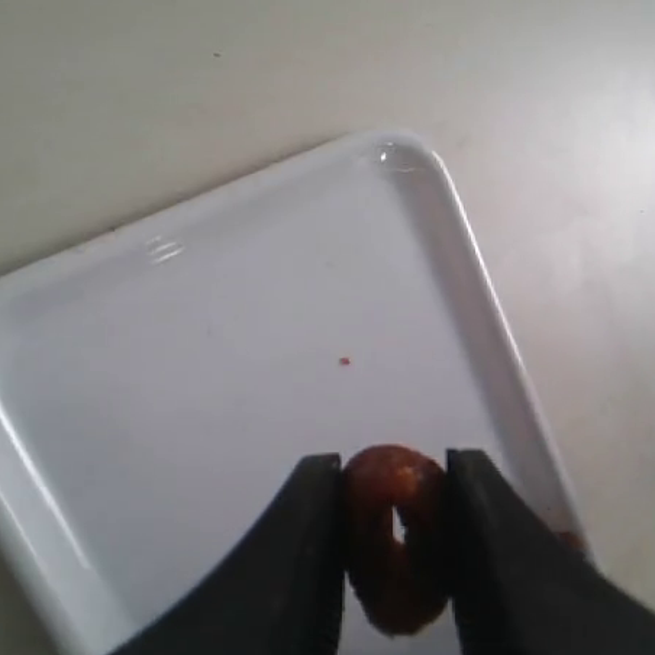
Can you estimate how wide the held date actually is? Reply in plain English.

The held date: about 1.5 cm.

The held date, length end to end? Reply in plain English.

I'd say 2.8 cm.

